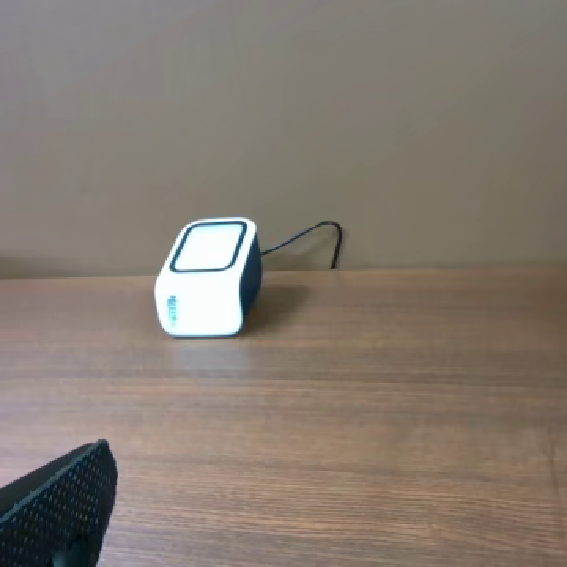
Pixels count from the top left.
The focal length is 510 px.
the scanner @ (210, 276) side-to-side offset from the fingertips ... 15.2 centimeters to the left
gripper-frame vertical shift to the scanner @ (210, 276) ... 13.5 centimeters down
